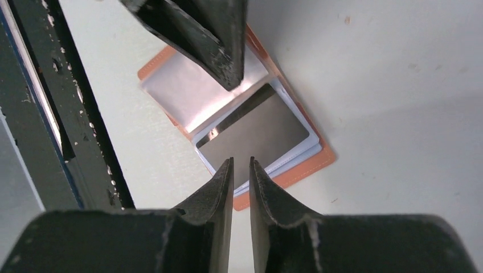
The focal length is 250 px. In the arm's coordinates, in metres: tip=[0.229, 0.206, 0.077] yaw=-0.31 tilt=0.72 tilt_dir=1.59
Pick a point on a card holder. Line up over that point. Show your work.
Card holder: at (287, 170)
Where the gripper would land: (260, 141)
Error right in the picture ≈ 0.022 m
Error up in the picture ≈ -0.027 m
Picture right, in the arm's axes = (cos(yaw), sin(yaw)) = (cos(-0.31), sin(-0.31)) = (0.952, -0.305)
Picture up, in the arm's axes = (-sin(yaw), cos(yaw)) = (0.305, 0.952)
Move = error right × picture right + error up × picture up = 0.022 × (0.952, -0.305) + (-0.027) × (0.305, 0.952) = (0.013, -0.032) m
New position = tip + move = (0.229, 0.206) + (0.013, -0.032) = (0.242, 0.174) m
Length of the move = √(0.013² + (-0.032)²) = 0.035 m
Lined up to begin with (within 0.02 m)? 0.035 ≥ 0.02, so no
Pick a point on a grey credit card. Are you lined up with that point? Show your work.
Grey credit card: at (260, 131)
Where the gripper would land: (260, 141)
Error right in the picture ≈ 0.000 m
Error up in the picture ≈ 0.009 m
Picture right, in the arm's axes = (cos(yaw), sin(yaw)) = (cos(-0.31), sin(-0.31)) = (0.952, -0.305)
Picture up, in the arm's axes = (-sin(yaw), cos(yaw)) = (0.305, 0.952)
Move = error right × picture right + error up × picture up = 0.000 × (0.952, -0.305) + 0.009 × (0.305, 0.952) = (0.003, 0.009) m
New position = tip + move = (0.229, 0.206) + (0.003, 0.009) = (0.232, 0.215) m
Length of the move = √(0.003² + 0.009²) = 0.009 m
Lined up (within 0.02 m)? 0.009 < 0.02, so yes
